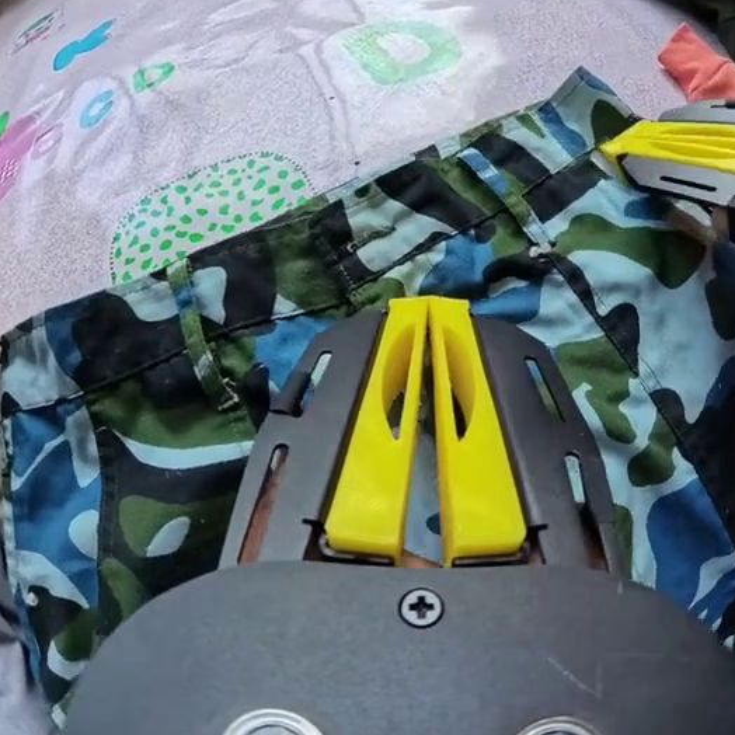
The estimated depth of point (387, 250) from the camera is 7.8 inches.
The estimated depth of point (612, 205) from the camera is 7.6 inches.
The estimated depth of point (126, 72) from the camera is 11.4 inches.
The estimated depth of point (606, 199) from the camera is 7.6 inches.
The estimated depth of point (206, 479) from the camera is 7.0 inches.
